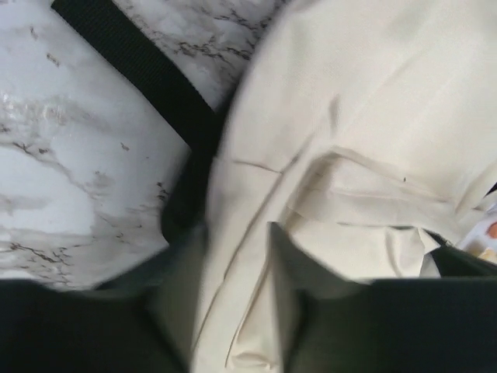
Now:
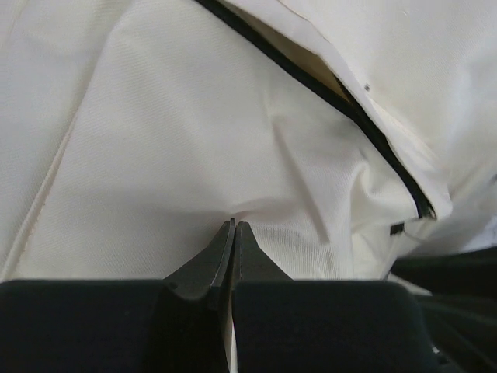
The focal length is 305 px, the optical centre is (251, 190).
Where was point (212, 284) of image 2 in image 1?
on the gripper
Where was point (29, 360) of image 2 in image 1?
on the gripper
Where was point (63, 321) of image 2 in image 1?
on the gripper
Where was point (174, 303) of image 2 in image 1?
on the gripper
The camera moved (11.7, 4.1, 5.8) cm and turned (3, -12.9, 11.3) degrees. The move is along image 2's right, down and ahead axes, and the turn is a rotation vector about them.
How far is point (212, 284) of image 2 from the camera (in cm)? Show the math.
Same point in image 1: it moves with the camera, so can't triangulate
Estimated depth ≈ 7.6 cm
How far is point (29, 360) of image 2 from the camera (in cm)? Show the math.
Same point in image 1: it moves with the camera, so can't triangulate
Estimated depth ≈ 2.8 cm
